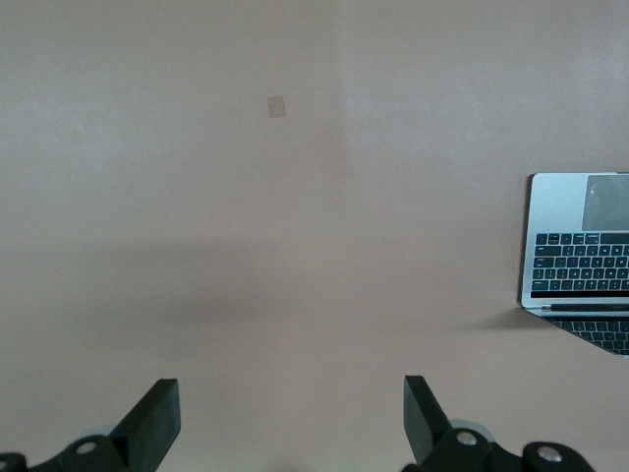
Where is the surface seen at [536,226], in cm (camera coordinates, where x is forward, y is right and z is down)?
(58.2, 33.6, -2.1)

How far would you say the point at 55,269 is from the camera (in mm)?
602

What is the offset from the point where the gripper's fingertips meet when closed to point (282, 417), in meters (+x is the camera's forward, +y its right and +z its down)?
(0.479, -0.049, 0.238)

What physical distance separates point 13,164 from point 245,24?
0.41 meters

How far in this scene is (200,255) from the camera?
0.60 metres

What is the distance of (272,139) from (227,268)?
21.2 cm

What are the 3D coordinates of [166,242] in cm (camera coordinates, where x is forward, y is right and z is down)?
(59.3, -23.5, 0.3)

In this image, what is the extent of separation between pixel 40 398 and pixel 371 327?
22.48 inches

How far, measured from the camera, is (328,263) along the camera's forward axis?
0.60 meters

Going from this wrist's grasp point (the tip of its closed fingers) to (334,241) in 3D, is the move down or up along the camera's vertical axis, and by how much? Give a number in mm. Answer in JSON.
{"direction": "up", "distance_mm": 60}

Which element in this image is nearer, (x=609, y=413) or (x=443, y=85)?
(x=443, y=85)

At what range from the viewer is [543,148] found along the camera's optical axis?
564mm

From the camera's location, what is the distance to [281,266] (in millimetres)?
598

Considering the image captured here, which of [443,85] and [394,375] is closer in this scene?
[443,85]

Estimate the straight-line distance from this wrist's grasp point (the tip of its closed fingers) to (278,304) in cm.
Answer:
44.9

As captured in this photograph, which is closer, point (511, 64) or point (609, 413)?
point (511, 64)

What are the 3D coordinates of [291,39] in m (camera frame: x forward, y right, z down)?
(0.541, -0.037, -0.286)

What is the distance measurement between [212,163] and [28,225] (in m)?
0.31

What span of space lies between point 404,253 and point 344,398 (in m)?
0.27

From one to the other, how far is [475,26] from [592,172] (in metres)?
0.28

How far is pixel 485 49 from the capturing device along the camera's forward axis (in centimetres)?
54.1

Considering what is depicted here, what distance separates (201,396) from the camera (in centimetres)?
63.8

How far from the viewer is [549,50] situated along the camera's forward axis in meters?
0.54

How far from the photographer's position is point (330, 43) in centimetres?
54.1

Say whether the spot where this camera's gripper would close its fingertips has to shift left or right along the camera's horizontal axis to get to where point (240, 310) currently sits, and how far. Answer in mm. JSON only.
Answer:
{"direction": "left", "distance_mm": 114}
